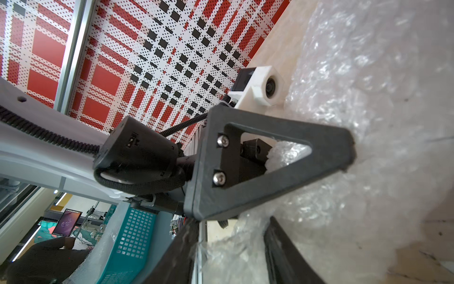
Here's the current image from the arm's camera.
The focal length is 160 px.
Query: Compared with the jaws, is the bubble wrap seen at 372,83 on the left or the right?
Result: Should be right.
